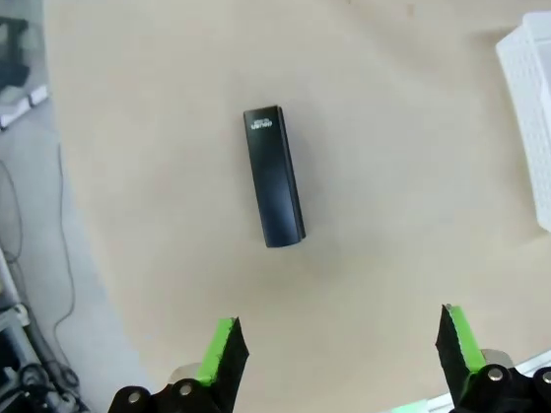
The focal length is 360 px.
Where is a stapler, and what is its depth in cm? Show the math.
Position in the image: (274, 177)
Edge pixels: (260, 109), (286, 245)
Size in pixels = sqrt((286 - 260)**2 + (245 - 109)**2) = 138 px
True size ~ 10.9 cm
Distance = focal length * true size / size in pixels = 360 * 10.9 / 138 = 28.4 cm
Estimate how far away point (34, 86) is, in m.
0.946
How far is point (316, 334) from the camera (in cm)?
35.2
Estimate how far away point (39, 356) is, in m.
1.153
